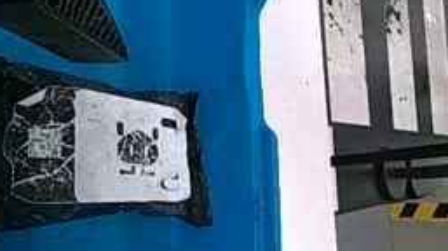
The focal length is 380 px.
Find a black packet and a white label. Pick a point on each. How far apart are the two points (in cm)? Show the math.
Black packet: pixel (23, 187), depth ≈ 16.5 cm
White label: pixel (96, 143), depth ≈ 18.4 cm
Gap in the image plane ≈ 3.1 cm
Depth gap = 18.4 - 16.5 = 1.9 cm
Total distance = √(gap in the image plane² + depth gap²) = √(3.1² + 1.9²) = 3.6 cm
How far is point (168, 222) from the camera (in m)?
0.260
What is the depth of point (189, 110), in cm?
24.6
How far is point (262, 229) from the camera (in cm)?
22.7
